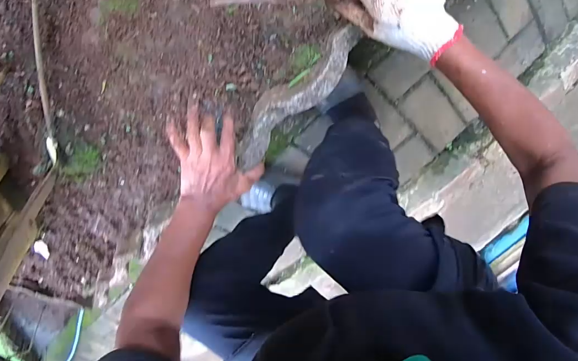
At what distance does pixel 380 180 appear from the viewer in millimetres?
338

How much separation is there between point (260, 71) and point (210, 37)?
0.293 ft

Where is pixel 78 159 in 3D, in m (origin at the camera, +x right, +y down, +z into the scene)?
(-0.361, -0.027, 0.502)

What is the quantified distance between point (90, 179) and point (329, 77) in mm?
478

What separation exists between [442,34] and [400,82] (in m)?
0.346

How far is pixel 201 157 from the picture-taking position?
0.453 m

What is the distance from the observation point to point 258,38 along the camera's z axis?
44.5 centimetres

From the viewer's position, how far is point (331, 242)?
1.008 feet

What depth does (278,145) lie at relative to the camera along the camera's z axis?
766 mm

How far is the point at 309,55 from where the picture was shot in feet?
1.501

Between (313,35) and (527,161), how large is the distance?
32.4 cm

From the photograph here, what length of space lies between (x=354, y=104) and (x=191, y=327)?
0.504 metres

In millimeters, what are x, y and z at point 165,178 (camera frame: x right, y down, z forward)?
(-222, 0, 584)

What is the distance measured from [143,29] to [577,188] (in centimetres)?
53.3

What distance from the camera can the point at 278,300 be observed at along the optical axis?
21.47 inches

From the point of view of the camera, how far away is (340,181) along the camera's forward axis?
0.319m

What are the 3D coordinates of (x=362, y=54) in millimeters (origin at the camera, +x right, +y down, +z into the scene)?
(147, -248, 631)

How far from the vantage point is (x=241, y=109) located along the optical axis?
510 millimetres
